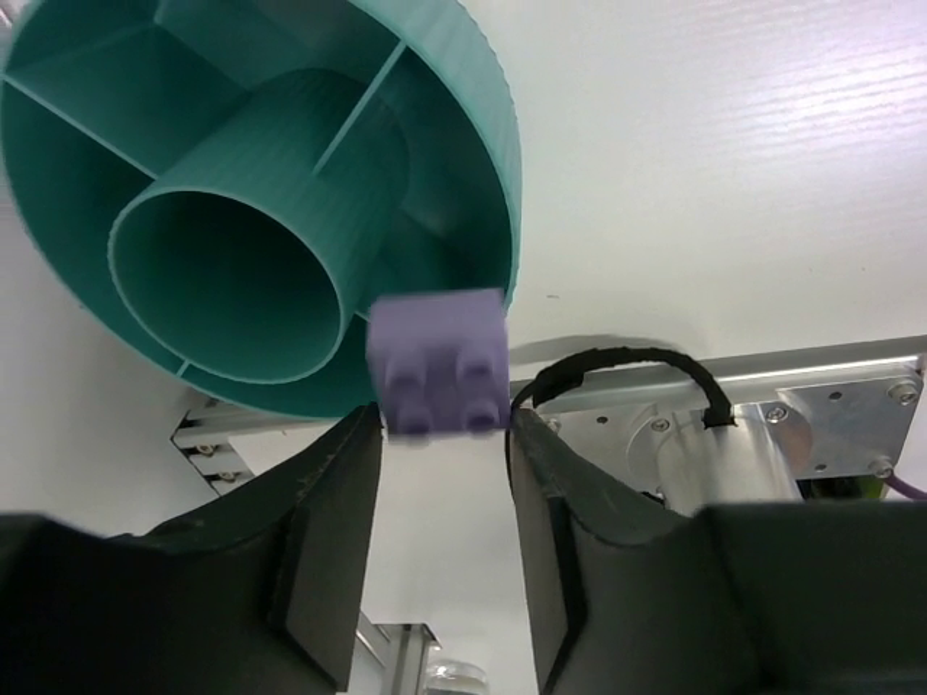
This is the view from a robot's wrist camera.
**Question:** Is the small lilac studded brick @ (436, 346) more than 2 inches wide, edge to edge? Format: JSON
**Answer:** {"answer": false}

